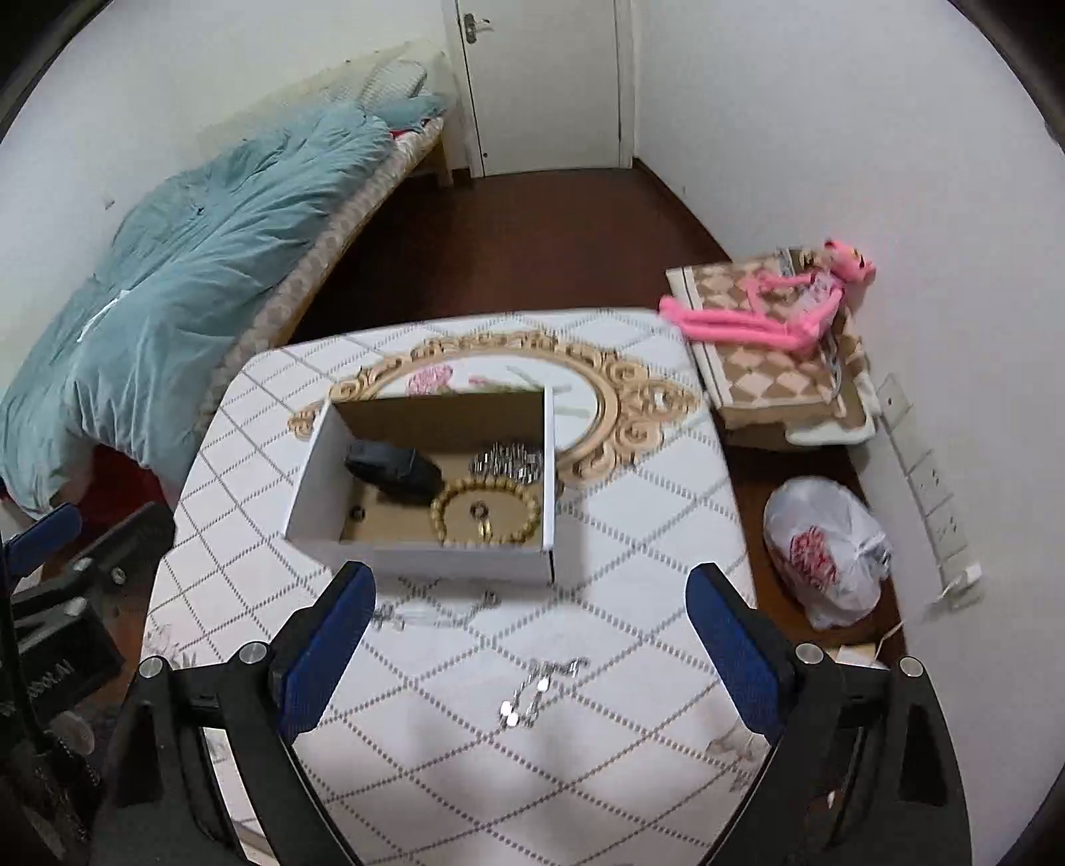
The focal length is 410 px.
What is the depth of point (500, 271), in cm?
132.3
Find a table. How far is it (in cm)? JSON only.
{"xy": [633, 600], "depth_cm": 26.4}
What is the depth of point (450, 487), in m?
0.319
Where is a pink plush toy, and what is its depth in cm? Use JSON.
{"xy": [811, 331], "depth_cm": 56.0}
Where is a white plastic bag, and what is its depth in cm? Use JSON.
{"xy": [826, 553], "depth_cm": 50.1}
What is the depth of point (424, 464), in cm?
30.0
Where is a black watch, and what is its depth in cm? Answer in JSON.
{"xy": [393, 470], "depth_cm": 28.9}
